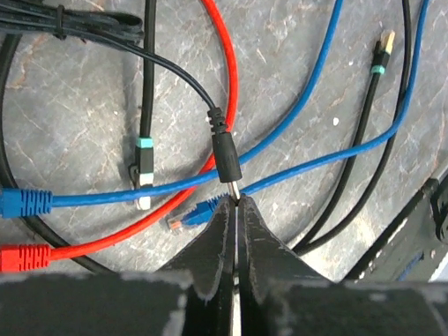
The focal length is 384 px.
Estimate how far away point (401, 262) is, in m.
0.447
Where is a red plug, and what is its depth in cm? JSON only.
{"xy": [12, 256], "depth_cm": 18.2}
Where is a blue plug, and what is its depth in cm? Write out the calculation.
Location: (12, 201)
Edge pixels: (13, 189), (13, 218)
Size in the image = 218 - 189 = 29 px
True size ~ 1.4 cm
Distance = focal length * true size / size in the image = 384 * 1.4 / 29 = 18.5 cm
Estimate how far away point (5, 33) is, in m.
0.184
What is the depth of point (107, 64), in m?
0.216
